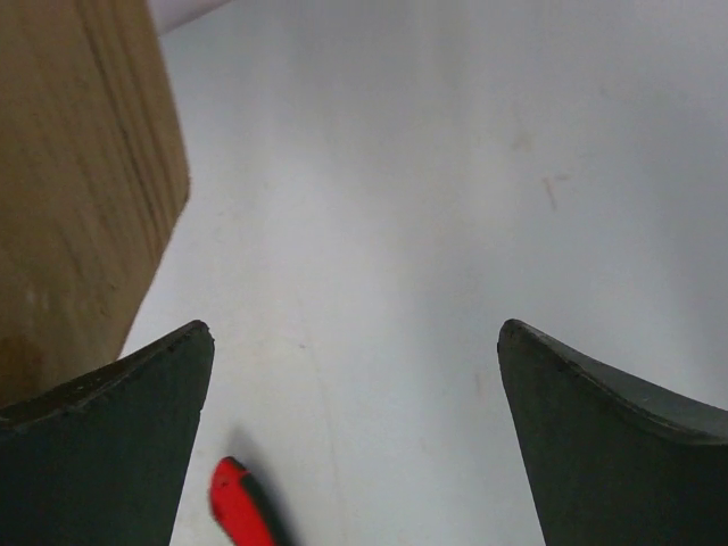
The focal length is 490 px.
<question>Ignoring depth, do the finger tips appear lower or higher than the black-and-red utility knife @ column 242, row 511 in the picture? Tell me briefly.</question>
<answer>In the picture, the finger tips appear higher than the black-and-red utility knife @ column 242, row 511.</answer>
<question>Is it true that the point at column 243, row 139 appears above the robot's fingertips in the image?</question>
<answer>Yes.</answer>
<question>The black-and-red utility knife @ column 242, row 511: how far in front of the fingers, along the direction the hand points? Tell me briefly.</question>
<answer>8 millimetres in the pointing direction.</answer>
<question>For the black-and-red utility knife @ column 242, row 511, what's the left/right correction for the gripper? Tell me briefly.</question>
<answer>It comes to 79 millimetres left.</answer>
